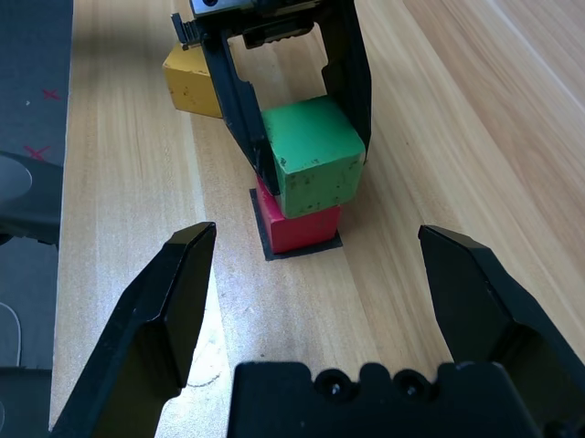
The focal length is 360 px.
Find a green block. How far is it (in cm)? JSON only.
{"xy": [316, 154], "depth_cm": 16.7}
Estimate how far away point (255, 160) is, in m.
0.170
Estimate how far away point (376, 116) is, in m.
0.289
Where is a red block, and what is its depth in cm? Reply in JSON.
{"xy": [301, 227], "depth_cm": 20.8}
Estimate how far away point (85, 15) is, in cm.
34.0
